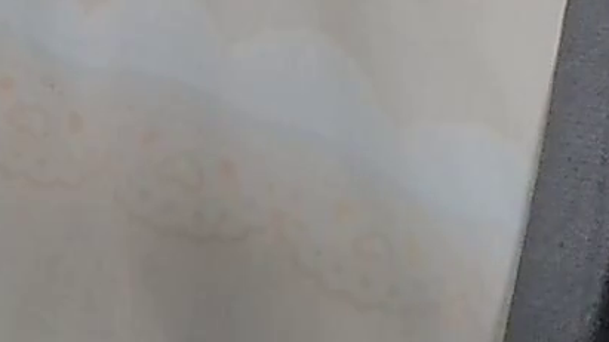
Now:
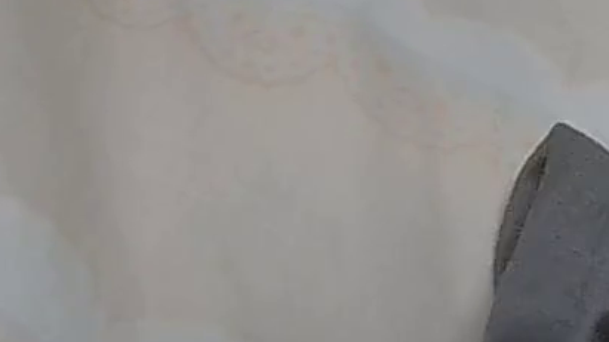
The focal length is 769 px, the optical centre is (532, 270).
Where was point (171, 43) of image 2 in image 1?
out of view
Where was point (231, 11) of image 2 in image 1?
out of view
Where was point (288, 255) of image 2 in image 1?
out of view
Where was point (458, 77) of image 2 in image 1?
out of view
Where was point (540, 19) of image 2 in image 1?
out of view
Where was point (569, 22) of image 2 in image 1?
out of view
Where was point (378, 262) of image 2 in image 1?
out of view
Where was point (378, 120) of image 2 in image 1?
out of view
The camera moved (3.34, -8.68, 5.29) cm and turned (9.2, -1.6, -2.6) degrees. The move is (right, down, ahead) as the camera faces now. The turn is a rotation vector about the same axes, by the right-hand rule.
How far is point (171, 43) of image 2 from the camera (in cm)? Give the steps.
Match in image 1: out of view, so can't triangulate
Estimated depth ~ 12.1 cm
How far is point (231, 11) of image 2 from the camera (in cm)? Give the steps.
Match in image 1: out of view, so can't triangulate
Estimated depth ~ 12.7 cm
